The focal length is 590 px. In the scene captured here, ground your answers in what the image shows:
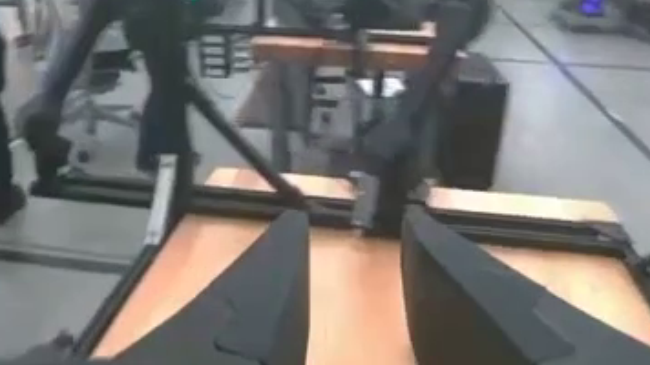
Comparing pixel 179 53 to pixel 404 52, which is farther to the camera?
pixel 404 52

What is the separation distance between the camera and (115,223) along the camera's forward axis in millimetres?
2597

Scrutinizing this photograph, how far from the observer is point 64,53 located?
1044mm

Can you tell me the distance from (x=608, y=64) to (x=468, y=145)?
3.377 m

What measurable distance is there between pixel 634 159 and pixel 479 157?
1227 millimetres

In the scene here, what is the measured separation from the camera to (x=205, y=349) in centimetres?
6.2

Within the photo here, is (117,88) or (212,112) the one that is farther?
(117,88)

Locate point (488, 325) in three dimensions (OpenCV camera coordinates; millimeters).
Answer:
(19, 16, 70)

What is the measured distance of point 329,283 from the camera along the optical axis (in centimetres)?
86.2

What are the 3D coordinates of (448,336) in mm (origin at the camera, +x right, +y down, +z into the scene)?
(17, 21, 83)

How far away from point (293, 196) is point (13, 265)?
1.830 meters

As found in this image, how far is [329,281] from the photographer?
867 mm

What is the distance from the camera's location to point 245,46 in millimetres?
2272

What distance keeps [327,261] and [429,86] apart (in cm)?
31.7

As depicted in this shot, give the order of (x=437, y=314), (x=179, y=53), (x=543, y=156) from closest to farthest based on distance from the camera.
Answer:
(x=437, y=314), (x=179, y=53), (x=543, y=156)

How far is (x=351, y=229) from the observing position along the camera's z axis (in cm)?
98.7

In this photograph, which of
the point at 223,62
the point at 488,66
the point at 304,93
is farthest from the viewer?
the point at 488,66

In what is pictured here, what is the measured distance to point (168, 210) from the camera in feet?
3.143

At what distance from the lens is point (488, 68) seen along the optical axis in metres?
3.108

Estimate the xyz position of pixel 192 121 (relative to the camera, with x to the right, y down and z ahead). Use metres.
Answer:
(-0.222, -0.103, 0.981)

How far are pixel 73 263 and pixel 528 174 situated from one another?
240.0 cm

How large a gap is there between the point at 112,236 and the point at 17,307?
502mm

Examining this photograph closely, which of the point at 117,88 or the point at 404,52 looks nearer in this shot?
the point at 404,52
